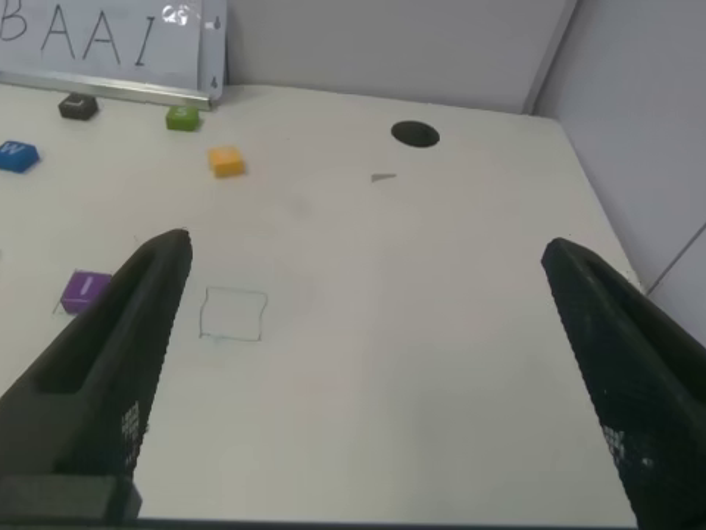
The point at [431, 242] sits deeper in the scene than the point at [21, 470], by 40.0 cm.
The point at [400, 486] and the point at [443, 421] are 5.6 cm apart.
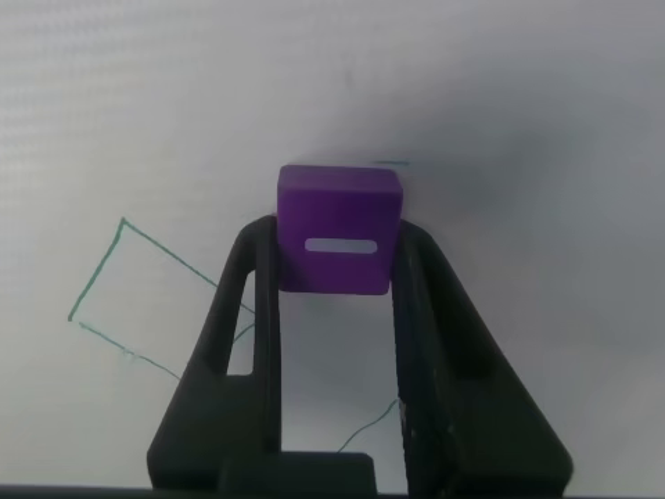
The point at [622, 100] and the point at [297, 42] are 8.0 cm apart.
